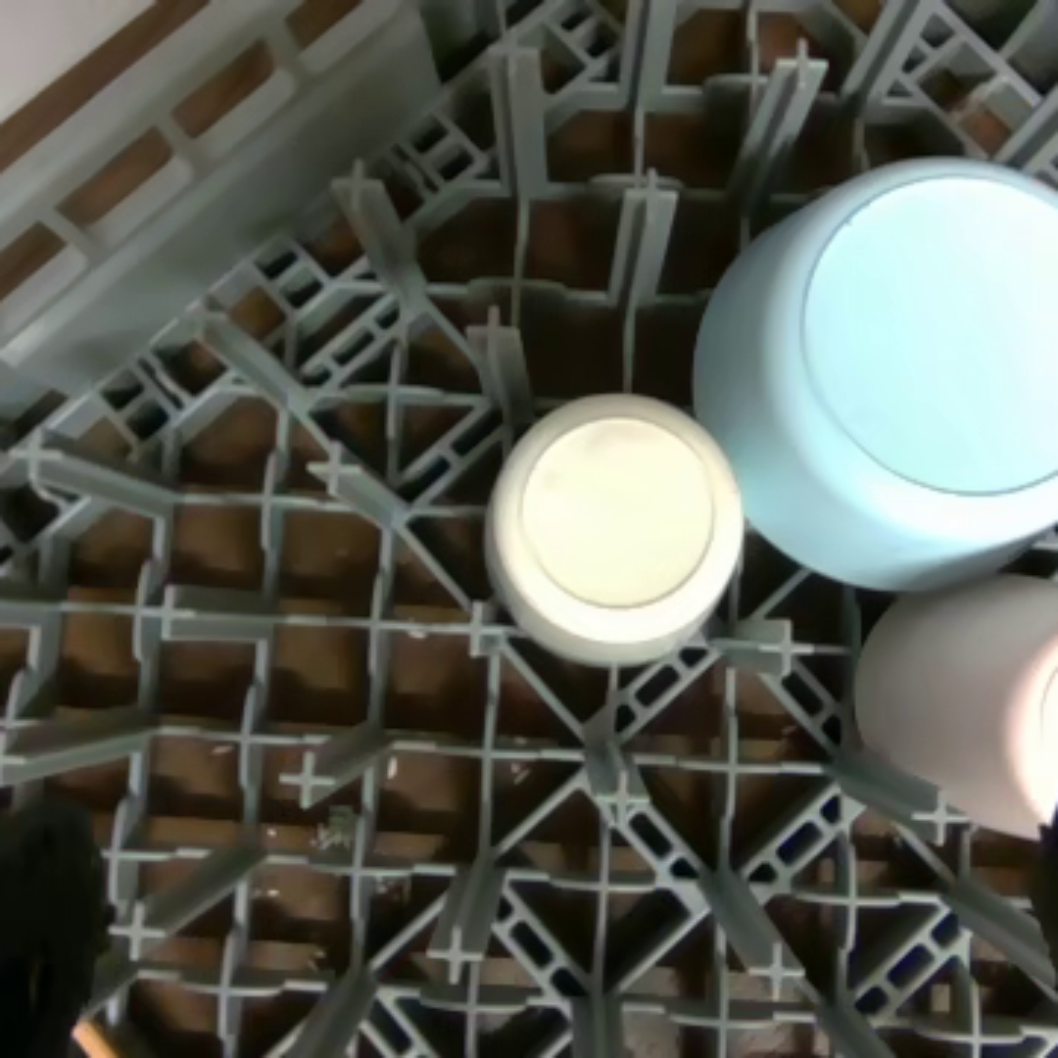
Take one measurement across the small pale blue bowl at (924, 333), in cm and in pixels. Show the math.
Real span ≈ 9.9 cm
Edges: (820, 198), (1026, 541)
Span in pixels = √((1026 − 820)² + (541 − 198)²) = 400 px
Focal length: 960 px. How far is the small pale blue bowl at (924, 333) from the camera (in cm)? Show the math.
Distance from the camera = focal length × real span / span in pixels = 960 × 9.9 / 400 = 23.8 cm
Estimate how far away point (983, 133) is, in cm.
32.9
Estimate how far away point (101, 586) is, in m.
0.323
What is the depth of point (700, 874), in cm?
29.8
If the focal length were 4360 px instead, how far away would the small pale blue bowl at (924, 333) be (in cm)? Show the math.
Distance from the camera = focal length × real span / span in pixels = 4360 × 9.9 / 400 = 107.9 cm
